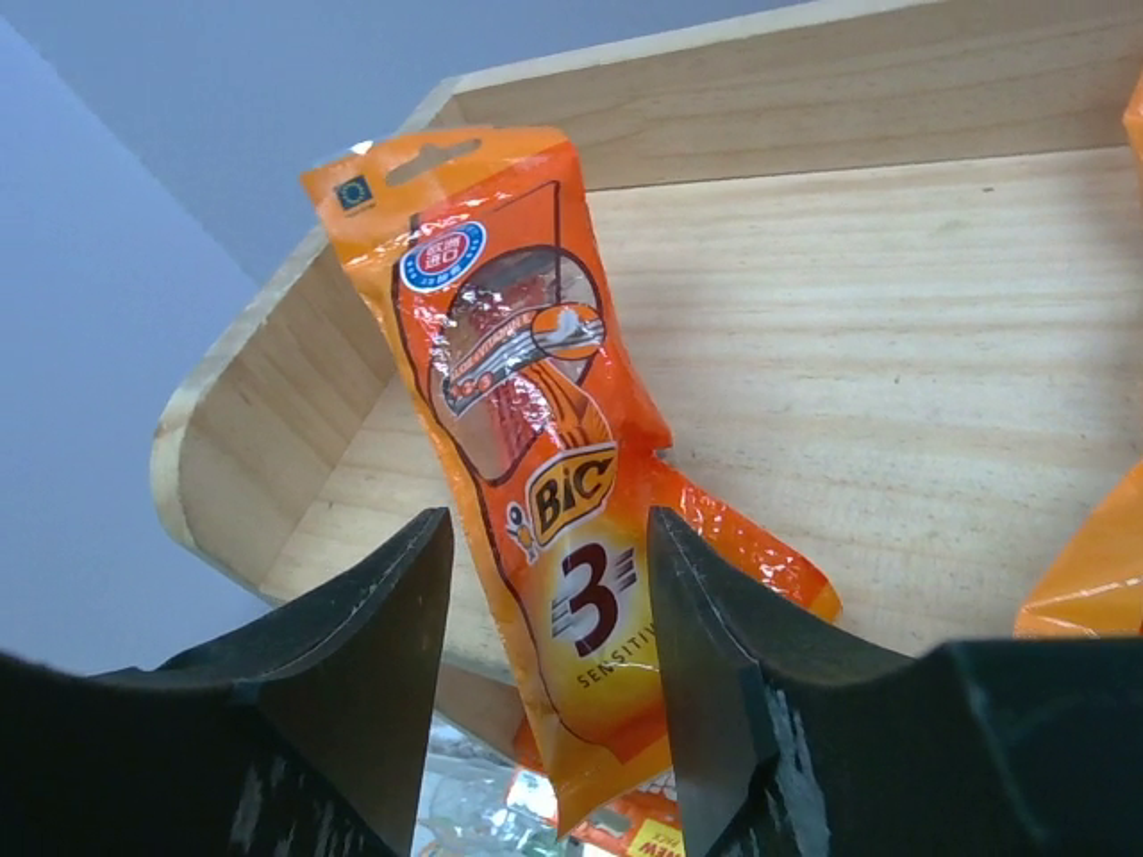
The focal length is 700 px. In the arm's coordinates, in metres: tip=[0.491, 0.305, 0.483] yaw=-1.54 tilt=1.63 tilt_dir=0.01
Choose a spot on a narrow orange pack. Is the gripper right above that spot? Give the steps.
Narrow orange pack: pixel (467, 250)
Spot straight below the gripper: (547, 524)
Error right in the image ≈ -0.004 m
Error up in the image ≈ 0.048 m
Image right, in the arm's axes = (cos(yaw), sin(yaw)) = (cos(-1.54), sin(-1.54)) = (0.031, -1.000)
Image up, in the arm's axes = (-sin(yaw), cos(yaw)) = (1.000, 0.031)
Move = error right · image right + error up · image up = -0.004 · (0.031, -1.000) + 0.048 · (1.000, 0.031) = (0.048, 0.005) m
Goal = tip + move = (0.491, 0.305) + (0.048, 0.005) = (0.539, 0.310) m
Length of the move = √(0.048² + 0.005²) = 0.048 m
Lined up (within 0.02 m)? 0.048 ≥ 0.02, so no
